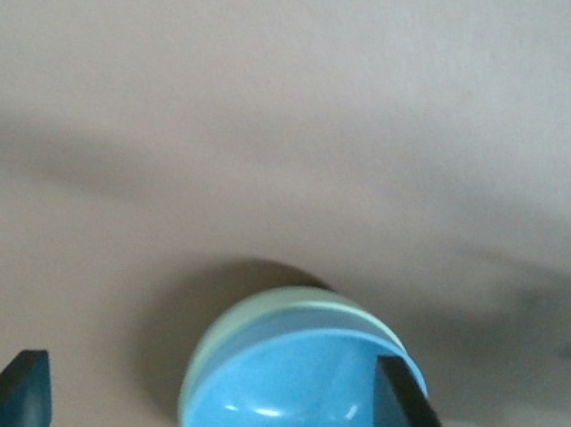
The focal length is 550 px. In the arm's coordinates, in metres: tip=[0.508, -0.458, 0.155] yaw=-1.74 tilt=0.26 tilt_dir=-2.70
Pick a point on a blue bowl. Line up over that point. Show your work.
Blue bowl: pixel (276, 417)
Going straight down, the gripper lands at: (186, 203)
Error right in the picture: about 0.047 m
Error up in the picture: about -0.141 m
Picture right, in the arm's axes = (cos(yaw), sin(yaw)) = (cos(-1.74), sin(-1.74)) = (-0.168, -0.986)
Picture up, in the arm's axes = (-sin(yaw), cos(yaw)) = (0.986, -0.168)
Move = error right * picture right + error up * picture up = 0.047 * (-0.168, -0.986) + (-0.141) * (0.986, -0.168) = (-0.147, -0.023) m
Target = tip + move = (0.508, -0.458) + (-0.147, -0.023) = (0.361, -0.481) m
Distance to move = sqrt((-0.147)^2 + (-0.023)^2) = 0.149 m
Lined up before moving (within 0.02 m)? 0.149 >= 0.02, so no
